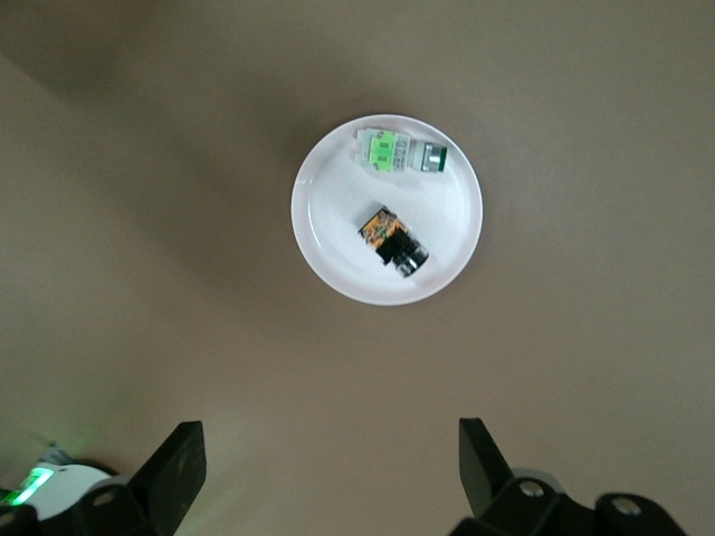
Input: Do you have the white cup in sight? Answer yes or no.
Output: no
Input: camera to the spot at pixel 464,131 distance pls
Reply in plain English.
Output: Relative to the camera, the spot at pixel 464,131 sits at a depth of 39.8 centimetres.
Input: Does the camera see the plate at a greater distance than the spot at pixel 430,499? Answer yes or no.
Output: no
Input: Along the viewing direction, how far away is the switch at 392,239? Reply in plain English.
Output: In this image, the depth of the switch at 392,239 is roughly 41.1 centimetres.
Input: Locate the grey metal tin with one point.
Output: I don't see a grey metal tin.
